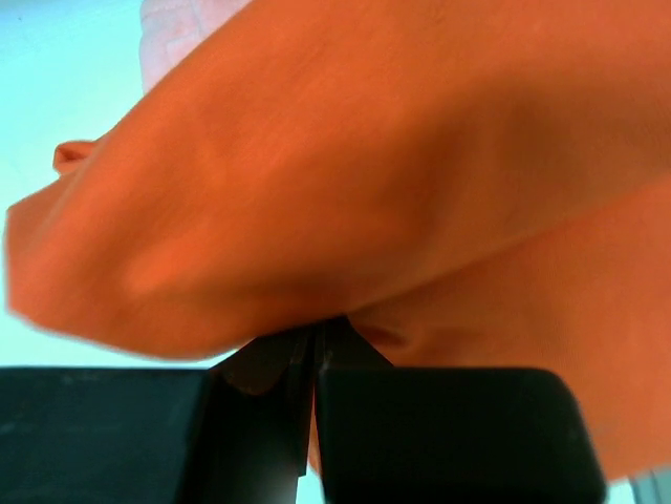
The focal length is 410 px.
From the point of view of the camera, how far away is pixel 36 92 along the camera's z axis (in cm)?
24.0

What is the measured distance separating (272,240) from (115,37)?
0.223 m

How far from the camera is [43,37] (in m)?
0.236

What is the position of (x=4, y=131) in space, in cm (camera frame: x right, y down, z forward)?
(-19.8, -7.6, 24.3)

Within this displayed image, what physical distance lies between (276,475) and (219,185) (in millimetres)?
59

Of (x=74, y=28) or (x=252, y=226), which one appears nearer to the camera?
(x=252, y=226)

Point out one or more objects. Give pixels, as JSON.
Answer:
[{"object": "light pink cloth", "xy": [176, 25]}, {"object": "orange t-shirt", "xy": [346, 179]}]

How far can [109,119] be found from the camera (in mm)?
243

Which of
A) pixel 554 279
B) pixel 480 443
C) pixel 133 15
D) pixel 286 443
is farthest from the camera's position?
pixel 133 15

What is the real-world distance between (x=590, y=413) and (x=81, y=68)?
305mm

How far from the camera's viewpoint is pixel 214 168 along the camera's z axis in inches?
3.56

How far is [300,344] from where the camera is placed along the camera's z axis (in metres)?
0.097

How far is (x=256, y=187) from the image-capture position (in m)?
0.090

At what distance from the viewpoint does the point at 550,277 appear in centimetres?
13.2

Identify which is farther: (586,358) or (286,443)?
(586,358)

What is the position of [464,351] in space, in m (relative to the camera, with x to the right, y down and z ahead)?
(0.042, 0.030, 0.132)

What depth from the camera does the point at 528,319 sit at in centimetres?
13.3
